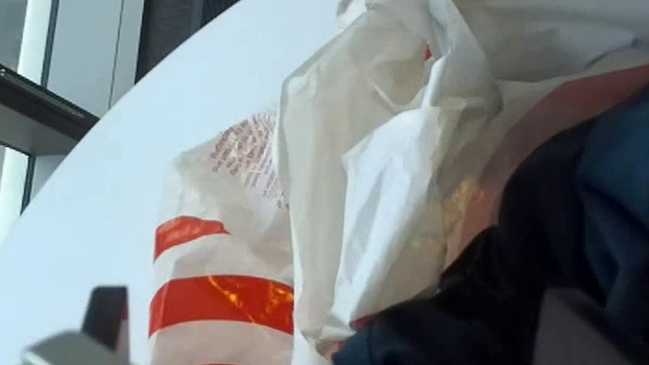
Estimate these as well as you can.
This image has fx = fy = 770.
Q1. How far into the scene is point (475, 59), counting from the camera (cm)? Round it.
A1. Around 29 centimetres

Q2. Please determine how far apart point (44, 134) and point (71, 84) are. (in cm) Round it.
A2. Around 20 centimetres

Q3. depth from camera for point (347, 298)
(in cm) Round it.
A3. Around 29 centimetres

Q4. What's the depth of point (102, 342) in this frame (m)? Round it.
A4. Around 0.12 metres

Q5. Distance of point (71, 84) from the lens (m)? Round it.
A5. Around 1.49 metres

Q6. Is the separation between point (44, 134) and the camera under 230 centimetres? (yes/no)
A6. Yes

